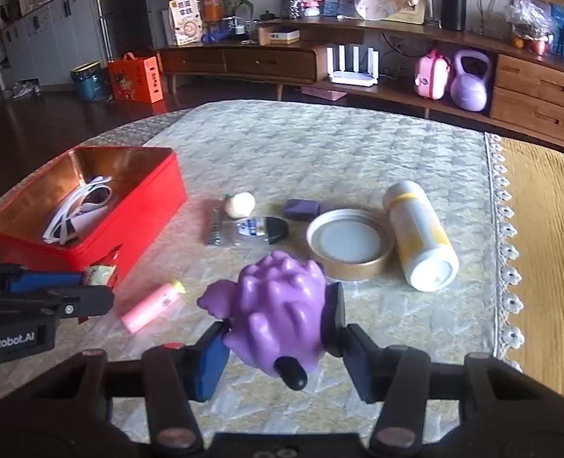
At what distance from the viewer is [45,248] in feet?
0.918

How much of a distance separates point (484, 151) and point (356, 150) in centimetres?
19.6

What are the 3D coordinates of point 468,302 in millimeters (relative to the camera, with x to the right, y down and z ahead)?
(155, 60, 279)

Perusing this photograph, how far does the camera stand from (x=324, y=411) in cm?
22.1

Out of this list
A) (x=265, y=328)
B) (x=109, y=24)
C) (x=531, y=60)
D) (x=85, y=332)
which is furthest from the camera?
(x=109, y=24)

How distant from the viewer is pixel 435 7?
4.776 ft

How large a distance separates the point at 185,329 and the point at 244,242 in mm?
106

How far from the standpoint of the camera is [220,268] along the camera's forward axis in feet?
1.102

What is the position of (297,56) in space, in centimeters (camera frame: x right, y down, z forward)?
(7.4, -86.3, 172.2)

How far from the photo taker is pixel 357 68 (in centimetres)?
175.7

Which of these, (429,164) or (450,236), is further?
(429,164)

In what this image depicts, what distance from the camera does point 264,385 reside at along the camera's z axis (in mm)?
240

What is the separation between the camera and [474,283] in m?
0.294

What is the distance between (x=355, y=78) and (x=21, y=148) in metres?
2.208

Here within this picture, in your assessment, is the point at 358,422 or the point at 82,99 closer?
the point at 358,422

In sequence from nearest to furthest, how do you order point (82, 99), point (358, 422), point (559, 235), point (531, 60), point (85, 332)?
point (358, 422) < point (85, 332) < point (559, 235) < point (531, 60) < point (82, 99)

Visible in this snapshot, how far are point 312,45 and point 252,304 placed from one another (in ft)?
6.087

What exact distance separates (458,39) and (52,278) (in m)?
1.669

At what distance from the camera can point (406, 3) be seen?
1.464 meters

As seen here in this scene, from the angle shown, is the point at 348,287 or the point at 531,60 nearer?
the point at 348,287

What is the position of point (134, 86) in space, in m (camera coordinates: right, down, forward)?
(-1.008, -0.979, 2.281)

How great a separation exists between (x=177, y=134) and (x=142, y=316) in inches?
15.02

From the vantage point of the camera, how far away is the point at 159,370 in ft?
0.267
